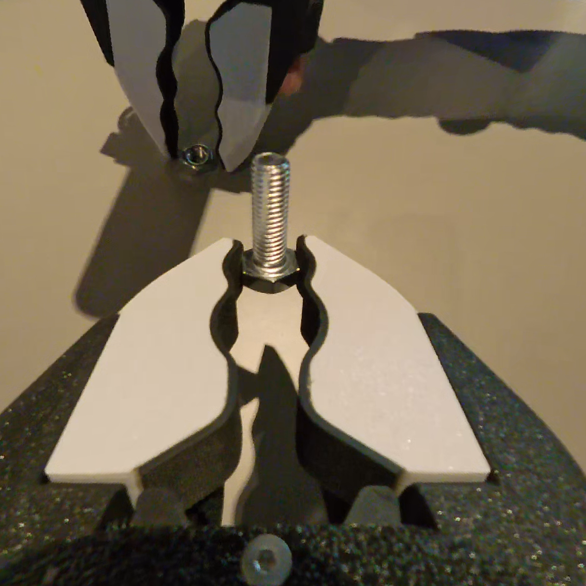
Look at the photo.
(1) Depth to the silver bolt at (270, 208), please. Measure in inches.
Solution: 4.2 inches
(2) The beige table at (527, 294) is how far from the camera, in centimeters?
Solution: 23.1 centimeters
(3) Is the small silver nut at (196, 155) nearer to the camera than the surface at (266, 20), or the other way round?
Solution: the surface at (266, 20)
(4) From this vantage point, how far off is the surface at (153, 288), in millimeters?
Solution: 102 millimeters
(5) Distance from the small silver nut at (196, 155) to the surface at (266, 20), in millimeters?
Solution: 91 millimeters
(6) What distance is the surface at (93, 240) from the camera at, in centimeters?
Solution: 21.0 centimeters
